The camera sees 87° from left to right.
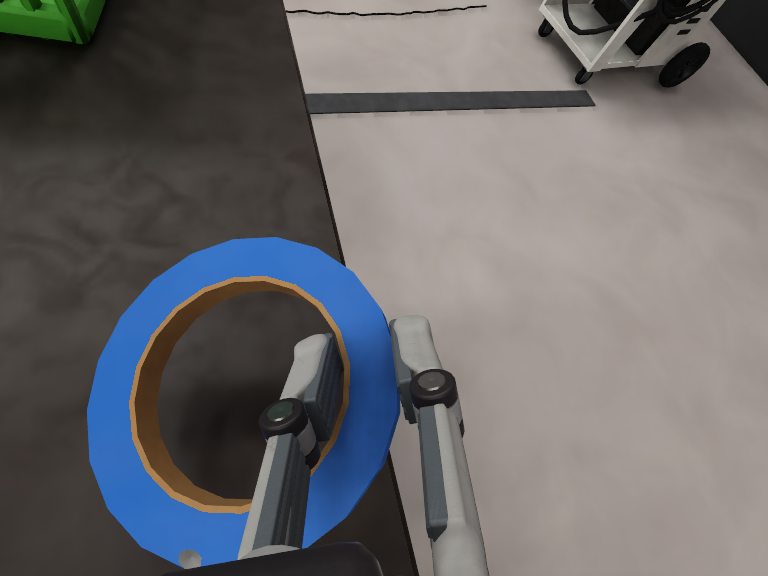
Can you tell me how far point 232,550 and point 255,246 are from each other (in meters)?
0.101

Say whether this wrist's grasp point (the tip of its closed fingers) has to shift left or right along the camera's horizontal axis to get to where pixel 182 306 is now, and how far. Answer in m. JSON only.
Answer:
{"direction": "left", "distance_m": 0.070}

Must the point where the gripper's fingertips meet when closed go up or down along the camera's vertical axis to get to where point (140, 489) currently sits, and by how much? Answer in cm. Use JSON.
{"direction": "down", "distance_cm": 4.0}

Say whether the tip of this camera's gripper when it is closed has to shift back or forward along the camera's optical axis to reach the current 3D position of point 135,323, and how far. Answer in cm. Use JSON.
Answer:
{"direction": "forward", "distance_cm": 2.5}

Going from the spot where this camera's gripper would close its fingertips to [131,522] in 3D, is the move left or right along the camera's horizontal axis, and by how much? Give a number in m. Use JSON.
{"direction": "left", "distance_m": 0.075}

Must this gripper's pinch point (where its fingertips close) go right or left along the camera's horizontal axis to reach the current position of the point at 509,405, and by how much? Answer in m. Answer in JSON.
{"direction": "right", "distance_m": 0.355}

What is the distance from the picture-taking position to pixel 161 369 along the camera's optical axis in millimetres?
157

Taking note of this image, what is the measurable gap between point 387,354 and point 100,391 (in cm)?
10.4

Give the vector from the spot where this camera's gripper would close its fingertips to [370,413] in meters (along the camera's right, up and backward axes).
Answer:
(0.002, -0.014, -0.004)

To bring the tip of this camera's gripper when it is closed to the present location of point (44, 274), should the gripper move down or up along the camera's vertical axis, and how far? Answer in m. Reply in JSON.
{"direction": "up", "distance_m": 0.033}

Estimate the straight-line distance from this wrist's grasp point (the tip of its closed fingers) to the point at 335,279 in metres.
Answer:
0.037

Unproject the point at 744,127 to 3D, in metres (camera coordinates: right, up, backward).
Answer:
(1.820, 0.810, -2.044)

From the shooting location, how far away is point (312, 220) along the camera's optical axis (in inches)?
10.06

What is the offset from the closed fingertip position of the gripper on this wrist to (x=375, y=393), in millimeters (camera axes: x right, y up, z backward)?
(3, -8, -6)

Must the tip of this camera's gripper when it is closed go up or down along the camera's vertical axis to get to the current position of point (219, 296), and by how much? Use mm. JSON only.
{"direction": "up", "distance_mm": 23}

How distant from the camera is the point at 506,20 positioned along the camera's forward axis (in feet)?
6.604

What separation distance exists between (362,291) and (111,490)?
0.106 metres

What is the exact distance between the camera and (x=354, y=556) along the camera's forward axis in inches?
1.36

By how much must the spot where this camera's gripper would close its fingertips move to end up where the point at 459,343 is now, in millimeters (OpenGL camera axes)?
(226, -135, -1050)

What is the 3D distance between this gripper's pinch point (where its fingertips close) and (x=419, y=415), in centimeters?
3.5
